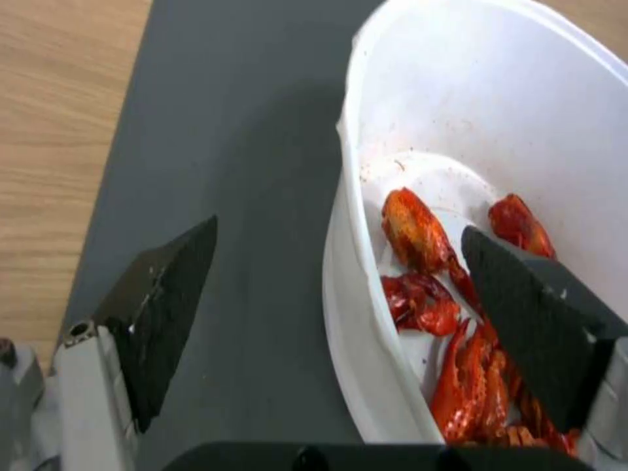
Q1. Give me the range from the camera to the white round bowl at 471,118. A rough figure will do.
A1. 22 cm

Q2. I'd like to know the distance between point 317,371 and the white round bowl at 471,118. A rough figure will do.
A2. 17 cm

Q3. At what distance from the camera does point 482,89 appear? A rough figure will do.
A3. 21 cm

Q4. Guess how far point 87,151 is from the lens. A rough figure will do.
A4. 19 cm

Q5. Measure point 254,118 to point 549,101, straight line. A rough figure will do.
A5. 20 cm

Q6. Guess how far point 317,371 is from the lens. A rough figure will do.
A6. 18 cm

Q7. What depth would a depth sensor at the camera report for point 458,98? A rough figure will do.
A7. 22 cm

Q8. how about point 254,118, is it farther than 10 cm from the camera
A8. yes

